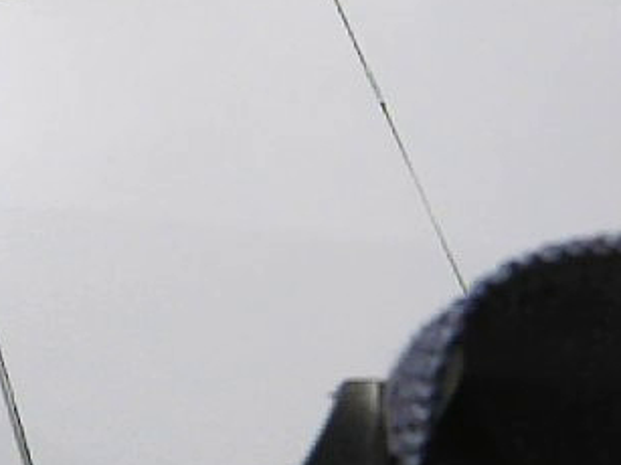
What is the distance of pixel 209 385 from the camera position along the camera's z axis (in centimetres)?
83.1

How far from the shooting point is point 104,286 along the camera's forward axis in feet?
2.798

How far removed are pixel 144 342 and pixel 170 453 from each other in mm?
93

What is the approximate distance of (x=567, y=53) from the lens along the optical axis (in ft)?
3.217

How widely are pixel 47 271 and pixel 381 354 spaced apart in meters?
0.286

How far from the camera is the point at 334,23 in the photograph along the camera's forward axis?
3.186ft

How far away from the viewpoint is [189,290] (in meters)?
0.858

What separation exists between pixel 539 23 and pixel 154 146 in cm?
40.3

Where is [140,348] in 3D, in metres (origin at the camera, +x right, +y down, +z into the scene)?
(-0.138, 0.094, 0.837)

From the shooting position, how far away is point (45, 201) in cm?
87.6

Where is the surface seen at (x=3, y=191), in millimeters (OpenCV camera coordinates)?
(-259, -36, 875)

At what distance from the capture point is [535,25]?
3.249 feet

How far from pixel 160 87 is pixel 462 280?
1.070 feet

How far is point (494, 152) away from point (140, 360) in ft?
1.221

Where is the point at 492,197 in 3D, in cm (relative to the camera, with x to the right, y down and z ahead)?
(16.9, -3.3, 91.5)

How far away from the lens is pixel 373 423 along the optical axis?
104 mm

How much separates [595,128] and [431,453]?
0.903 meters

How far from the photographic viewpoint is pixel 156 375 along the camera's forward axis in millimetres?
830
